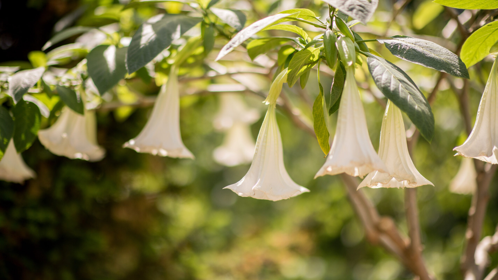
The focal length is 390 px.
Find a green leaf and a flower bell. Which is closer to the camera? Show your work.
Green leaf: at (426, 54), depth ≈ 65.2 cm
Flower bell: at (269, 158), depth ≈ 74.1 cm
Comparison: 65.2 < 74.1
Closer: green leaf
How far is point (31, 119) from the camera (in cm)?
87.4
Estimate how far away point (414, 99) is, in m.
0.59
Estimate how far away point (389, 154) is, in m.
0.70
